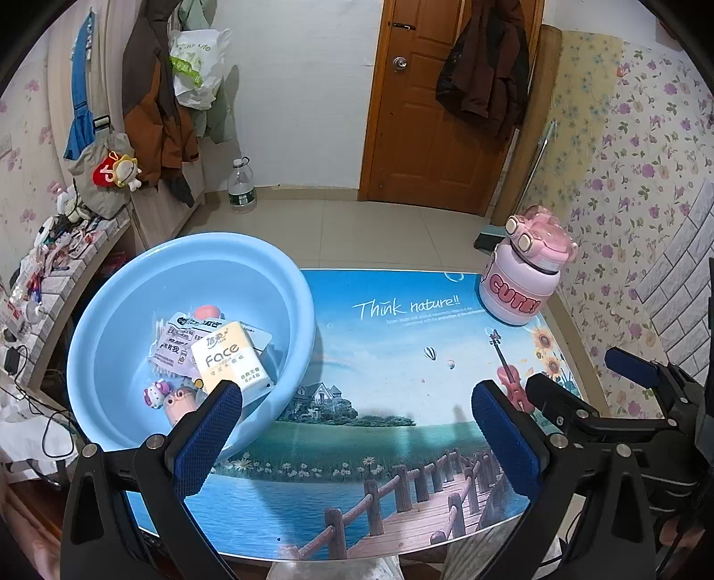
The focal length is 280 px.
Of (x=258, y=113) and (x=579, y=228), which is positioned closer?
(x=579, y=228)

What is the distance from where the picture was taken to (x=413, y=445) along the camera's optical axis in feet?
0.78

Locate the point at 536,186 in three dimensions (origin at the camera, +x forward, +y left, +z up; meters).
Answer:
(1.250, -1.056, 0.678)

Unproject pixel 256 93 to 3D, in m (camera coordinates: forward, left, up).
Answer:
(1.080, 0.533, 1.113)

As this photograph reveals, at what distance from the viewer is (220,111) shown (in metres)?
0.94

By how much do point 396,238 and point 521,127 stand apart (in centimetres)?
106.6

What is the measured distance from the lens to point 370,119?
1254 millimetres

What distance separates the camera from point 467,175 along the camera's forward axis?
1512 millimetres

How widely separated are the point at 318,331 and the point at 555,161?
1.57m

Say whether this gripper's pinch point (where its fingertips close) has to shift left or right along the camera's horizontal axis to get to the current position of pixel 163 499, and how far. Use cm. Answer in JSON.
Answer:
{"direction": "left", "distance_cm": 4.6}

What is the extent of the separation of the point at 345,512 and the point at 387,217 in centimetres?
154.5

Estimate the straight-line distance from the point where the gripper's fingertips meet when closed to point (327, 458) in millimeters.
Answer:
145

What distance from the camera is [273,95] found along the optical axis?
3.631 ft

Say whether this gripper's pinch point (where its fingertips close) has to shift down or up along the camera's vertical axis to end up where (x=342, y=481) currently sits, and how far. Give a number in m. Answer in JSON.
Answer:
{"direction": "down", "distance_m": 0.126}

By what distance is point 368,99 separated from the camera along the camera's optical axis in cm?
117.4

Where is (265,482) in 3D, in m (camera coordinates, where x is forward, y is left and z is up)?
(0.199, 0.082, -0.162)

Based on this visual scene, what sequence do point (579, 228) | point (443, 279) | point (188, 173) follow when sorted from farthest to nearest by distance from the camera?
point (188, 173), point (579, 228), point (443, 279)

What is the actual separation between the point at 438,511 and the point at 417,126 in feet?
5.35

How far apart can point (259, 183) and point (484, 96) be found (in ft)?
4.51

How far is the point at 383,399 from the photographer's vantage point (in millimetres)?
271

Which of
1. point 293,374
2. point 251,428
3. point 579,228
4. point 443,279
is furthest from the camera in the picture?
point 579,228

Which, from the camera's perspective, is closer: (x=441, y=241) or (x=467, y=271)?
(x=467, y=271)

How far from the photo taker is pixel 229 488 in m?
0.19

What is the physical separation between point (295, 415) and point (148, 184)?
1.04 meters

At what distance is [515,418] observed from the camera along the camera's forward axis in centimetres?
7.7

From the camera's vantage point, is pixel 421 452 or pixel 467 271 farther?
pixel 467 271

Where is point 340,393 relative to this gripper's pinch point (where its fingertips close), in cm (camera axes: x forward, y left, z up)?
(14.1, 1.6, -5.9)
